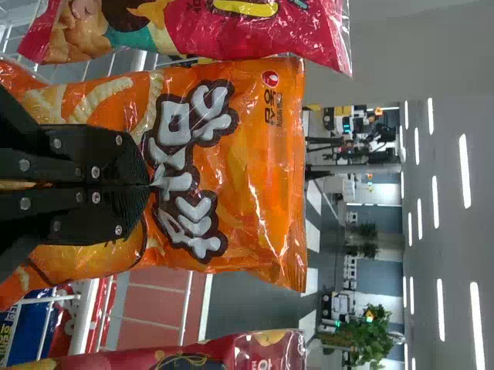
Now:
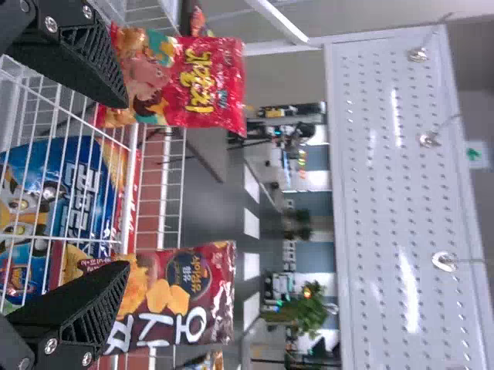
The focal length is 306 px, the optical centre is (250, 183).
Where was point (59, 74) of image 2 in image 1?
moved
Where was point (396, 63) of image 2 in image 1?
out of view
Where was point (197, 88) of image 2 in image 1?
out of view
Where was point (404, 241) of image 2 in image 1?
out of view
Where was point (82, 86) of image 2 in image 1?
moved
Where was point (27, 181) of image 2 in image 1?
out of view
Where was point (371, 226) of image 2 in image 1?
out of view
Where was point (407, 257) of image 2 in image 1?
out of view
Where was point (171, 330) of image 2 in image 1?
out of view
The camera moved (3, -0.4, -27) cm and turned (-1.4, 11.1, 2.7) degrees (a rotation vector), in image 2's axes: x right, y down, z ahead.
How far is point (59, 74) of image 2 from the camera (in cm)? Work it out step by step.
Match in image 1: it moved, so can't triangulate
Estimated depth ≈ 12.1 cm
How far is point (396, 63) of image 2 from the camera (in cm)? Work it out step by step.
Match in image 1: out of view, so can't triangulate
Estimated depth ≈ 49.6 cm
